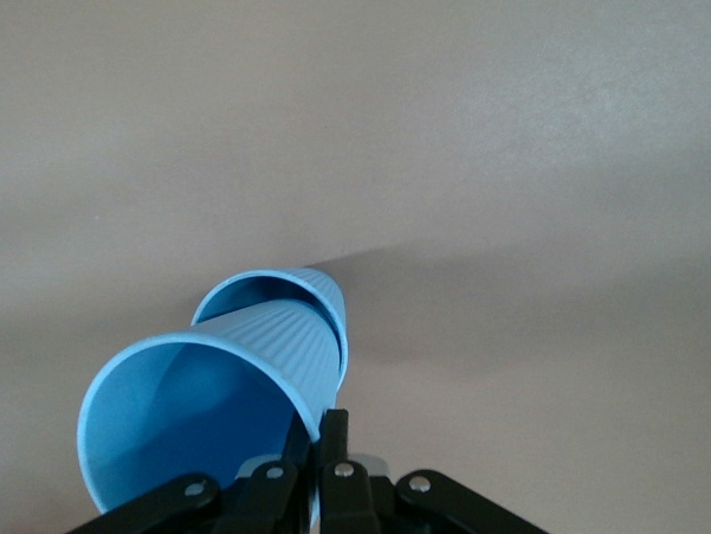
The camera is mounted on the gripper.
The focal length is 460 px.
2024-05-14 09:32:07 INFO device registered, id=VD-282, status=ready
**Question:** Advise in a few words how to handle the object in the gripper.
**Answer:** Grip the rim gently.

**Question:** Which of the two, the surface at 169,488 or the surface at 699,275, is further from the camera?
**Answer:** The surface at 699,275.

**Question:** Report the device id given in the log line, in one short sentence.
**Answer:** The device id is VD-282.

**Question:** Camera-to-held cup located at 206,415 range? A rough figure will do.
**Answer:** Around 20 centimetres.

**Question:** Looking at this photo, what's the depth of the surface at 690,325? A rough figure will do.
**Answer:** Around 31 centimetres.

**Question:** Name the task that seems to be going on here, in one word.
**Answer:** Stacking

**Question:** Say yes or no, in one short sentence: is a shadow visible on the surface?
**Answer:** Yes, a shadow is visible on the surface.

